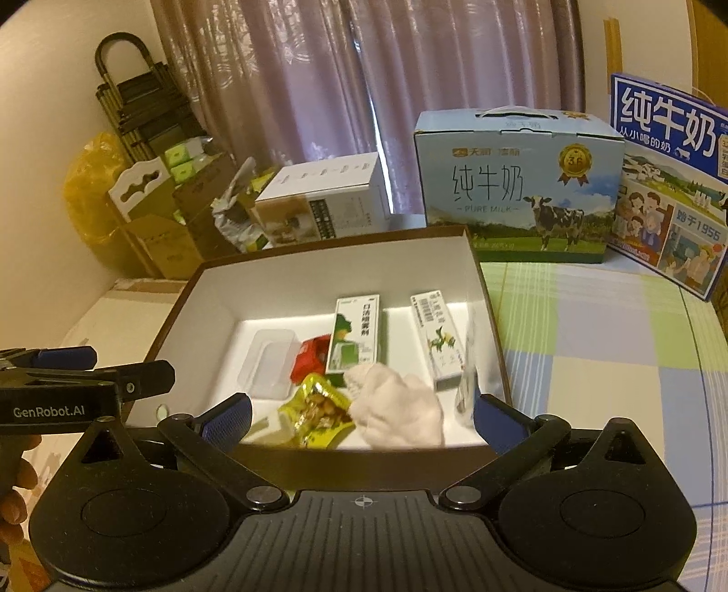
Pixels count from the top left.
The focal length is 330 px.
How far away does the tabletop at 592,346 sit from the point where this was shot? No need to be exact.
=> Roughly 34 cm.
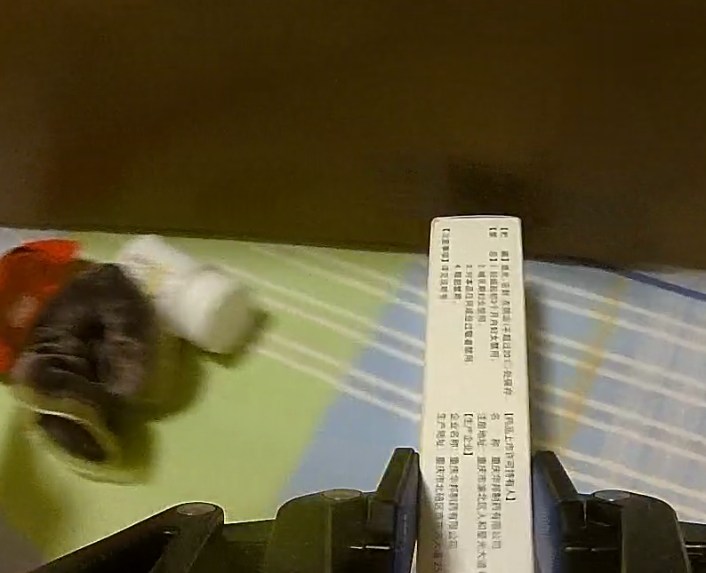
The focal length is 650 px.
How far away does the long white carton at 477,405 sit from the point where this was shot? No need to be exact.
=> Roughly 14 cm.
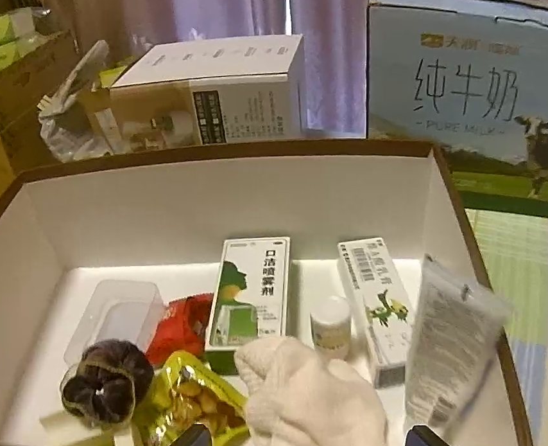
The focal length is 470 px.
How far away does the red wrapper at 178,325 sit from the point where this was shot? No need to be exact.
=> Roughly 34 cm.
